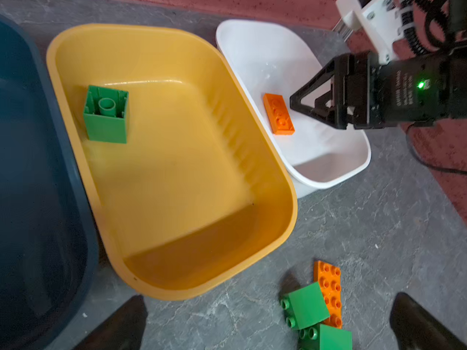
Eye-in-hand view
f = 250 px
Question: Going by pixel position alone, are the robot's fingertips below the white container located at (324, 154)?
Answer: Yep.

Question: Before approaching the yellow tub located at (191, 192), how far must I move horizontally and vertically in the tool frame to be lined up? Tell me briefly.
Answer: The gripper should go 8.0cm to the left and 5.6cm down.

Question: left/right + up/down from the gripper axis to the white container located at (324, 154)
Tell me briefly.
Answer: Move the gripper 9.2cm to the right and 7.4cm down.

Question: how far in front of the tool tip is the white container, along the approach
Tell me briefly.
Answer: Looks like 29.8cm.

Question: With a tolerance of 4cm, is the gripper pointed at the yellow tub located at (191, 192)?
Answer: Nope.

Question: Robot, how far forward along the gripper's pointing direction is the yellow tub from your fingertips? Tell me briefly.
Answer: It's 16.6cm.

